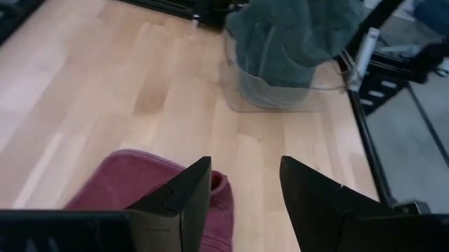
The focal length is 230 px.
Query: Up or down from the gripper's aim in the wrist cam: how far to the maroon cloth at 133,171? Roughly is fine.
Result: 10 cm down.
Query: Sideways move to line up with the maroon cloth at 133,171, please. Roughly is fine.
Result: 14 cm to the left.
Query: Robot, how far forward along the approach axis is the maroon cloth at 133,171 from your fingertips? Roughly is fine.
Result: Approx. 17 cm.
